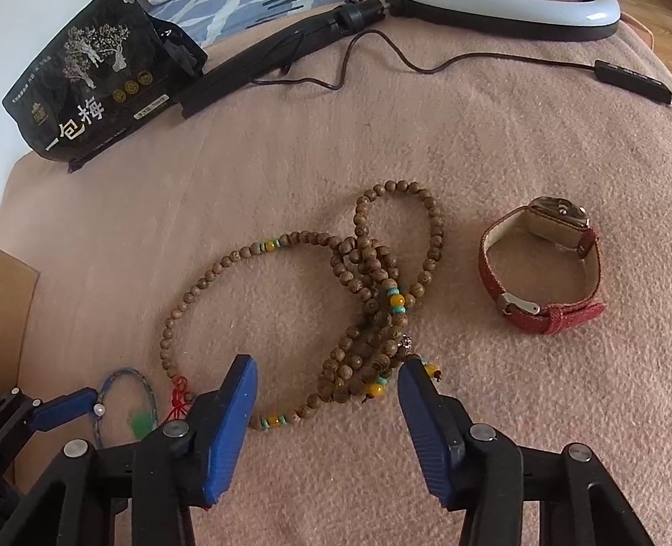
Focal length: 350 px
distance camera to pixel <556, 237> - 5.5 in
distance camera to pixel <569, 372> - 4.8 in
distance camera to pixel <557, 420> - 4.5 in
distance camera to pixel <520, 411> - 4.8 in
